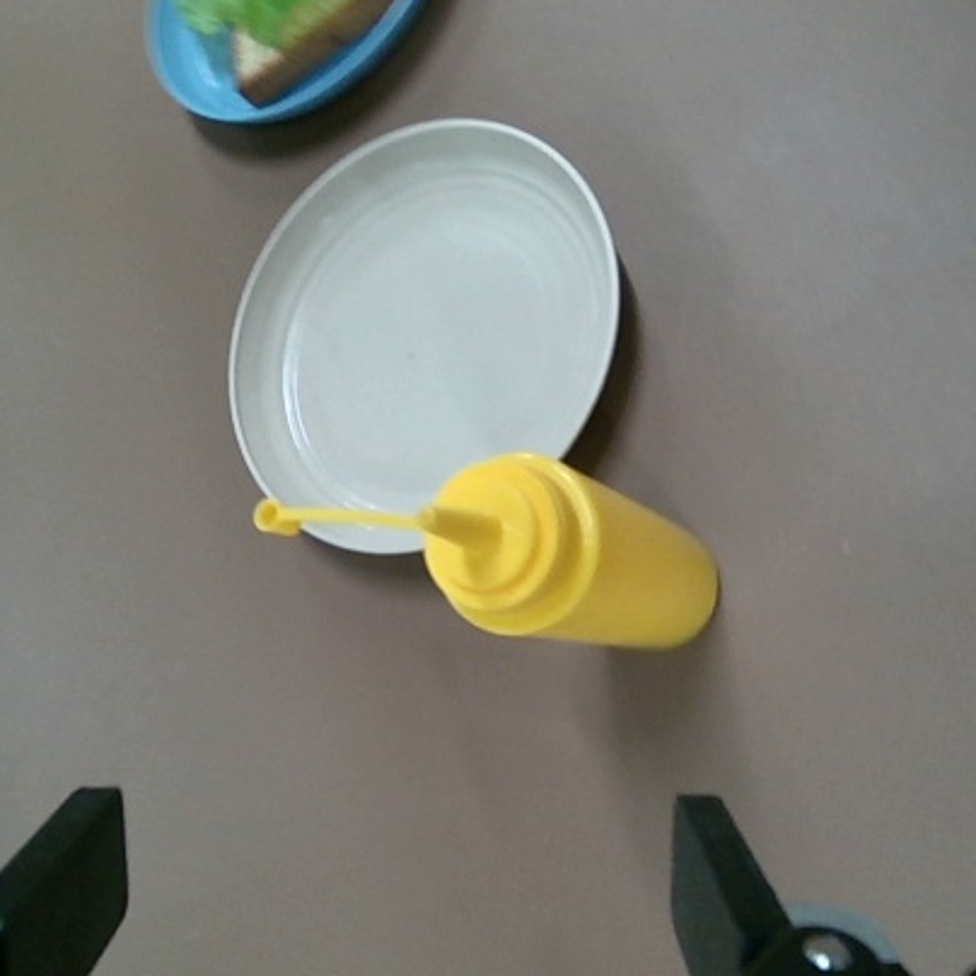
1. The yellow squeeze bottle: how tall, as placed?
The yellow squeeze bottle rises 16.2 cm from the table.
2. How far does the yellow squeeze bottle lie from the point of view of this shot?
Along the camera's viewing axis, the yellow squeeze bottle is 22.5 cm out.
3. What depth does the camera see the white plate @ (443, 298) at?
In camera coordinates, the white plate @ (443, 298) has a depth of 43.0 cm.
